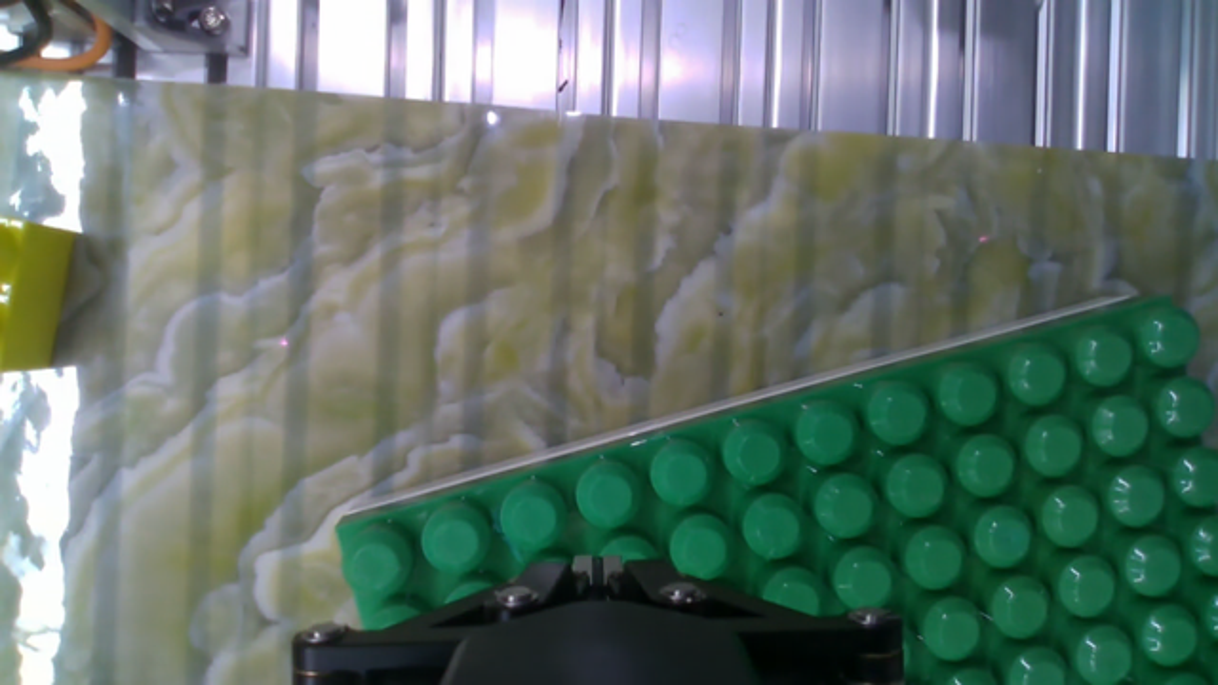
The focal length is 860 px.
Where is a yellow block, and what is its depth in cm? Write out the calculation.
Position in the image: (35, 246)
Edge pixels: (38, 225), (38, 368)
Size in the image = 368 - 225 = 143 px
Actual size ~ 6.3 cm
Depth = focal length * actual size / size in the image = 860 * 6.3 / 143 = 37.9 cm
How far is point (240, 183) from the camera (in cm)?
39.3
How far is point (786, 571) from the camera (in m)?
0.358
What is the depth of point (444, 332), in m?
0.404
